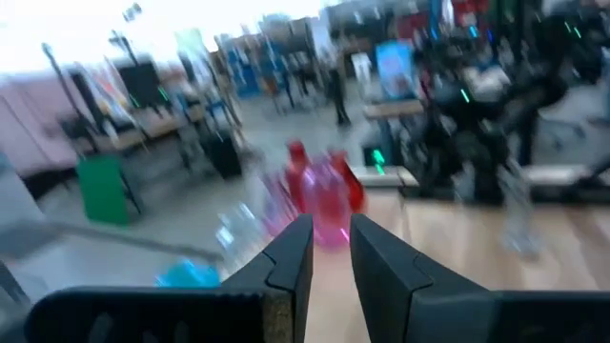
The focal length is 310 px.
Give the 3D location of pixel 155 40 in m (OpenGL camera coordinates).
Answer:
(-2.162, 1.914, -4.376)

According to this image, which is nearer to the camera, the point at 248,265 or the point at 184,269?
the point at 248,265

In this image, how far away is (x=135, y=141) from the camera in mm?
3321

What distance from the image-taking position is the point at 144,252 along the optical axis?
8.533 ft

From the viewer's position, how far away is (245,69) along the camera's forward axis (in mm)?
5300

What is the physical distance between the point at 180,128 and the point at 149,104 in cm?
46.6

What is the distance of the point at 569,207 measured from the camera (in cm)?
62.7

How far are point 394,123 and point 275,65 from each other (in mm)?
3988

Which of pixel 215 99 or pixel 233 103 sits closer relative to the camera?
pixel 215 99

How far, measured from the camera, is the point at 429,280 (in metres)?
0.06

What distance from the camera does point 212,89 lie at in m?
4.59

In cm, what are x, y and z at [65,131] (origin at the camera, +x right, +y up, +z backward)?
(-263.5, 47.2, -332.6)

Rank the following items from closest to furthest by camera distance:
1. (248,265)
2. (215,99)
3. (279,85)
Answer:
(248,265) < (215,99) < (279,85)

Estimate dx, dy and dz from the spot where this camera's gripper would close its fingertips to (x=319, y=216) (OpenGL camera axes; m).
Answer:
(0.007, -0.037, -0.296)

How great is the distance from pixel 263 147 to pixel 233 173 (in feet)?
3.46

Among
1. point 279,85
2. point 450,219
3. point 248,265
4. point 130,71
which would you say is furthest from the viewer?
point 279,85

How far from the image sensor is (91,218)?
133.84 inches

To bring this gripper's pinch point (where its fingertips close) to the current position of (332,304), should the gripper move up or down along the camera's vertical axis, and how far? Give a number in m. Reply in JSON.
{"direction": "down", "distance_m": 0.122}

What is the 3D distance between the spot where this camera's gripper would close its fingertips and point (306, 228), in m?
0.02

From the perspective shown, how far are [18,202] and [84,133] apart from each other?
67.08 inches

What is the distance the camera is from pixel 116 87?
353.1cm

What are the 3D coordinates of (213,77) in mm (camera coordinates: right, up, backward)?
(-1427, 1482, -4719)

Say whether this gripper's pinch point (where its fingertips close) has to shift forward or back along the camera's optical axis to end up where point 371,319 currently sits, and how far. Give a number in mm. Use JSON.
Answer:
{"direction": "back", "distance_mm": 27}

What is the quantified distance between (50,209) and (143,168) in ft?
6.29

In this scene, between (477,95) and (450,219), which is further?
(450,219)

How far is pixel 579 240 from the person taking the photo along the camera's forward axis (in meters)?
0.54

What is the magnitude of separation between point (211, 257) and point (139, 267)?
1.967 ft
